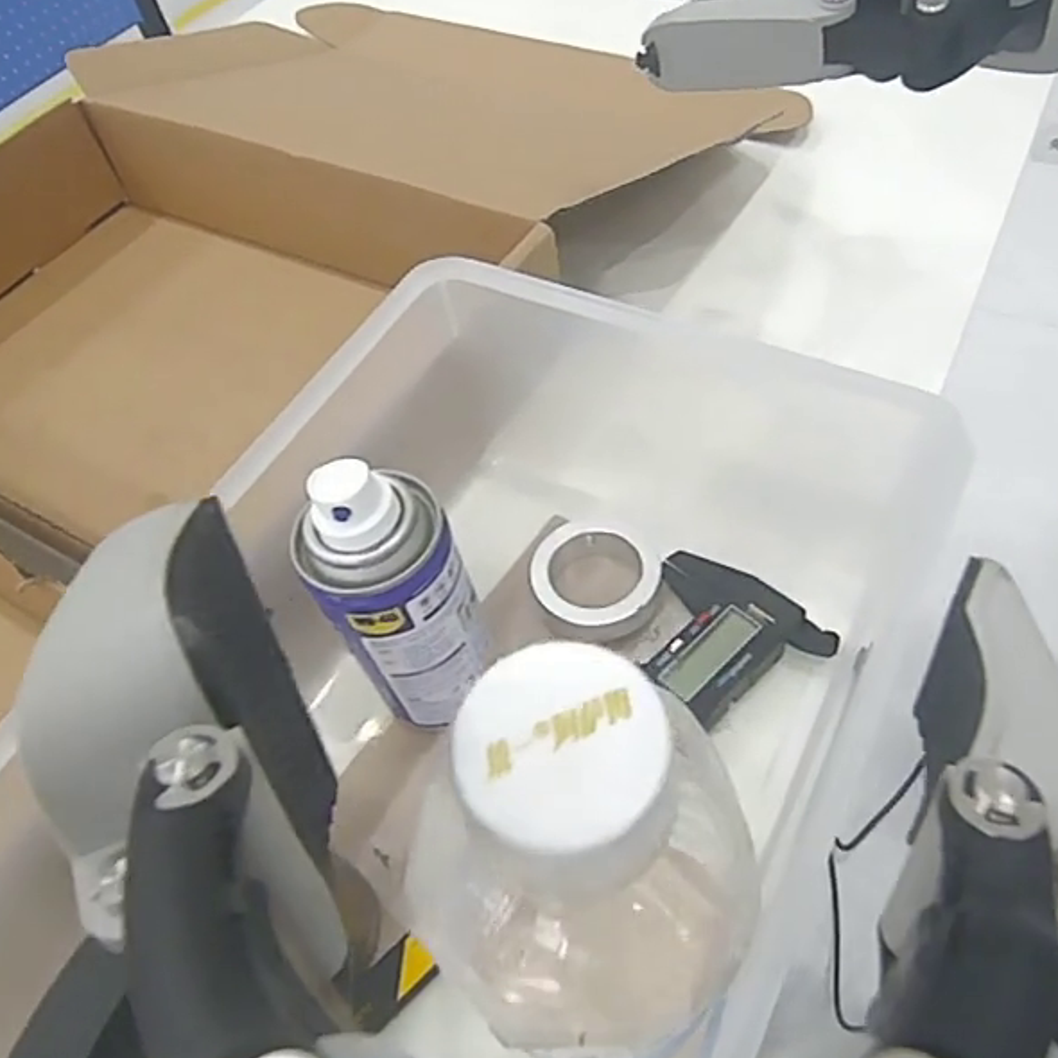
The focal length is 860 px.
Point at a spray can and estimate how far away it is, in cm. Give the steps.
Position in the image: (375, 556)
Opposite edges: (337, 628), (453, 546)
Apparent size = √((453 - 337)² + (628 - 546)²) = 142 px
Actual size ≈ 4.0 cm
Depth = focal length × actual size / apparent size = 860 × 4.0 / 142 = 24.2 cm
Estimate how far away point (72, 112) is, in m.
0.471
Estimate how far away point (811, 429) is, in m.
0.289
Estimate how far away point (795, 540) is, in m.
0.344
